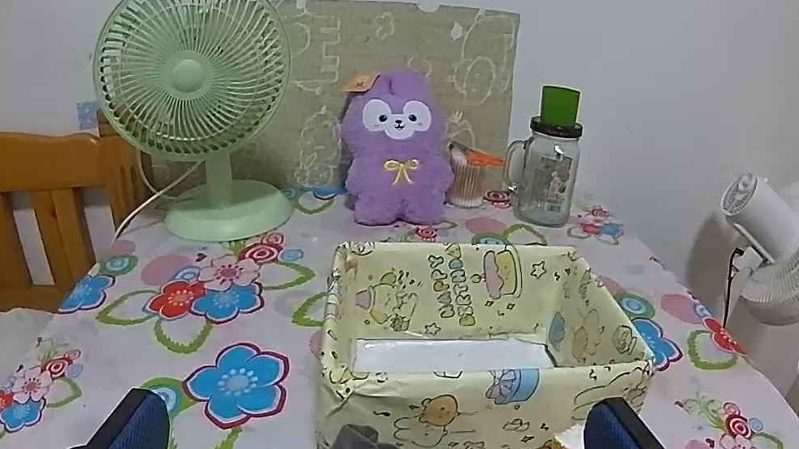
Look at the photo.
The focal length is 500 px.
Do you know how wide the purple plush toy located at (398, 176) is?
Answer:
11.8 cm
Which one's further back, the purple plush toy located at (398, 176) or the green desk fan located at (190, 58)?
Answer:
the purple plush toy
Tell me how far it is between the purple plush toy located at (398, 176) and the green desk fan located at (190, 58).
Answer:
29.4 cm
